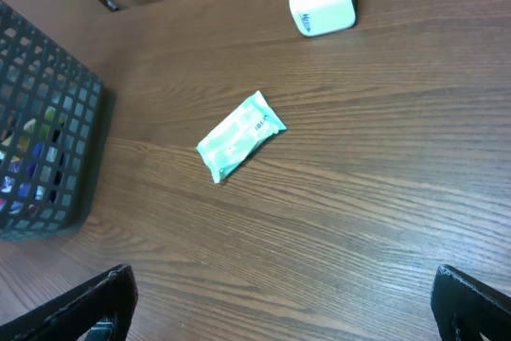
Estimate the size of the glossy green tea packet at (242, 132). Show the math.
Real size ≈ 12.6 cm
Edge pixels: (205, 162), (272, 109)
Size in pixels = √((272 − 205)² + (162 − 109)²) = 85 px
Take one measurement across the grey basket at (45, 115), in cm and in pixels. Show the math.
Real size ≈ 37.4 cm
Edge pixels: (46, 36), (46, 236)
Size in pixels = 236 − 36 = 200 px
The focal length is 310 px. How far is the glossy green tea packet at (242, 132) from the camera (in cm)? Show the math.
Distance from the camera = focal length × real size / size in pixels = 310 × 12.6 / 85 = 46.0 cm
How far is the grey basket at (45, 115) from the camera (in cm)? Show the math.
Distance from the camera = focal length × real size / size in pixels = 310 × 37.4 / 200 = 58.0 cm
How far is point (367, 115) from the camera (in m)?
0.389
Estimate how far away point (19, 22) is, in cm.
53.3
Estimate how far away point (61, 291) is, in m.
0.549
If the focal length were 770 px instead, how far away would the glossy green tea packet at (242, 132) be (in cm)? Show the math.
Distance from the camera = focal length × real size / size in pixels = 770 × 12.6 / 85 = 114.1 cm
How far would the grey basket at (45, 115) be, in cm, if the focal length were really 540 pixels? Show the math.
Distance from the camera = focal length × real size / size in pixels = 540 × 37.4 / 200 = 101.0 cm
